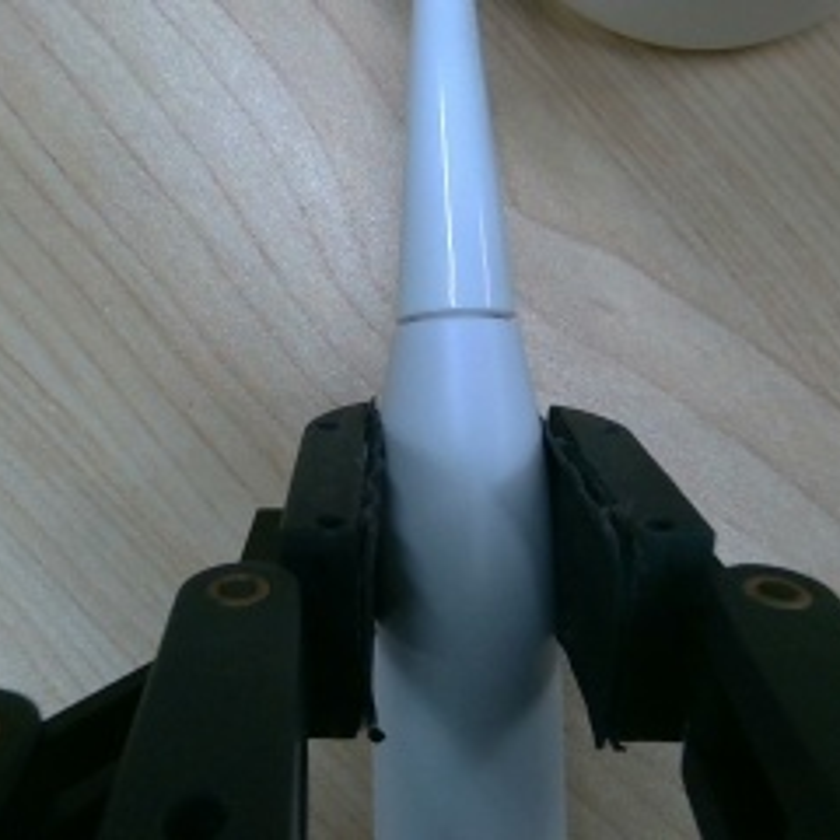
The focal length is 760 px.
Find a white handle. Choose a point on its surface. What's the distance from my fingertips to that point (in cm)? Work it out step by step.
Where the fingertips would meet: pixel (454, 463), depth ≈ 11.2 cm
White handle: pixel (456, 526), depth ≈ 8.6 cm
Forward = object depth - fingertip depth = 8.6 - 11.2 = -2.6 cm
Right of the fingertips ≈ -0.2 cm
Down from the fingertips ≈ 0.6 cm
Distance = sqrt(forward^2 + right^2 + down^2) = sqrt((-2.6)^2 + (-0.2)^2 + 0.6^2) = 2.7 cm
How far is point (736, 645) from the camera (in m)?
0.06
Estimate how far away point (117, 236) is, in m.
0.12
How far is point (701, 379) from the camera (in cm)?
11.5
